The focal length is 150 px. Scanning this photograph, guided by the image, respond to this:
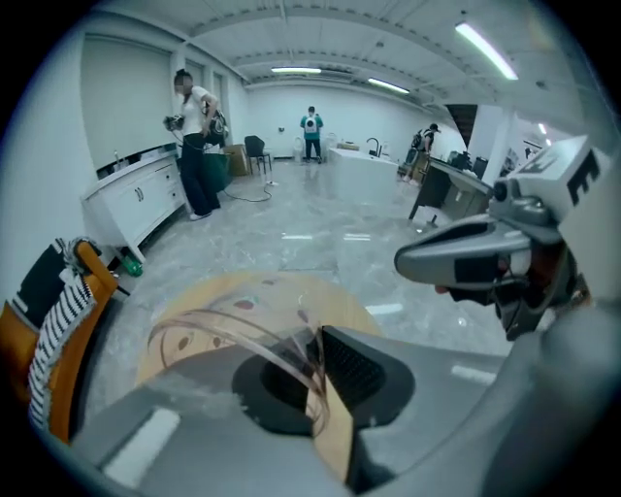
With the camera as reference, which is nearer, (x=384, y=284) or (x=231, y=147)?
(x=384, y=284)

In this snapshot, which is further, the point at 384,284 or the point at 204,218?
the point at 204,218

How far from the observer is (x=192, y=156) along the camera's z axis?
1.07 metres

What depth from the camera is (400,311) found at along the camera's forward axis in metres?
0.76

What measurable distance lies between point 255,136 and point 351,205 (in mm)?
2288

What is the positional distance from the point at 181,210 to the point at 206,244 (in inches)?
45.28

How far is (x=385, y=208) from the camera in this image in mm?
1831

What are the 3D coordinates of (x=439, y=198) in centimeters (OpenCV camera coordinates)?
(146.2, -66.0, 137.7)

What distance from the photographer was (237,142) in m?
3.17

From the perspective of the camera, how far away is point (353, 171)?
163.6cm

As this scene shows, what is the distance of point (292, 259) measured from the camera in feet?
3.34

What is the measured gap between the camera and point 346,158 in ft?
5.04

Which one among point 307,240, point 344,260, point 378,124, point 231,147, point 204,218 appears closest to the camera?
point 344,260

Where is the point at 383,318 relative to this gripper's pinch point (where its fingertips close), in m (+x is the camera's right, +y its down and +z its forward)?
(0.364, 0.303, 0.614)

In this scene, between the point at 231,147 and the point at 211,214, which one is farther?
the point at 231,147

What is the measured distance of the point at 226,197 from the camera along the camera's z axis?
1.85 m

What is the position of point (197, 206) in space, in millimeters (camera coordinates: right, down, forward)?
(-1332, -537, 1344)

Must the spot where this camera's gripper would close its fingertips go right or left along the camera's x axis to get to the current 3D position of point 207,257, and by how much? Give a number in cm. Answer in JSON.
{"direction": "left", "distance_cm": 83.9}

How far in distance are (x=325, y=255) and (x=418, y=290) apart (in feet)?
2.30

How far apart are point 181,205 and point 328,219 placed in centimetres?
204.7

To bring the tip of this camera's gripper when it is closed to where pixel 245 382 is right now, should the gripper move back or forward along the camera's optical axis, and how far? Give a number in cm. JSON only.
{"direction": "back", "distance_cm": 5.4}

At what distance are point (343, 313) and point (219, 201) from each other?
2192 millimetres

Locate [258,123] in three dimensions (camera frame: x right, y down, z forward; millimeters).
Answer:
(-1778, -4052, 3494)

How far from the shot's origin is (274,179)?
256.6cm

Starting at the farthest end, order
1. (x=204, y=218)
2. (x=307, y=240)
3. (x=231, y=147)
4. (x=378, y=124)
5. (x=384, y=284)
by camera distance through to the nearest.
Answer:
1. (x=378, y=124)
2. (x=231, y=147)
3. (x=204, y=218)
4. (x=307, y=240)
5. (x=384, y=284)

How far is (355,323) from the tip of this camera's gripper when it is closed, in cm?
18.9

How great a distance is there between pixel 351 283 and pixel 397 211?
4.851 ft
